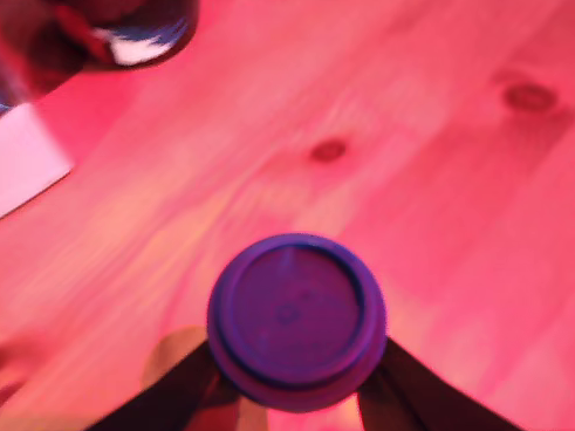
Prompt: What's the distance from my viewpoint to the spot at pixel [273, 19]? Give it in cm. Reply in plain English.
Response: Looking through the camera, the spot at pixel [273, 19] is about 26.9 centimetres away.

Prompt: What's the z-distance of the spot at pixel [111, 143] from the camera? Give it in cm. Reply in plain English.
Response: The spot at pixel [111, 143] lies at roughly 23.3 centimetres from the camera.

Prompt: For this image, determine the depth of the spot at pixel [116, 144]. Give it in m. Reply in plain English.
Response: The range from the camera to the spot at pixel [116, 144] is 0.233 metres.

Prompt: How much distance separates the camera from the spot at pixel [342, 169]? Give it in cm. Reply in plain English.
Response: The camera is separated from the spot at pixel [342, 169] by 24.2 centimetres.

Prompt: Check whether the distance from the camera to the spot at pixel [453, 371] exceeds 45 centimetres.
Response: No.

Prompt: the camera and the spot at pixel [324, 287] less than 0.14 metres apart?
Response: Yes.

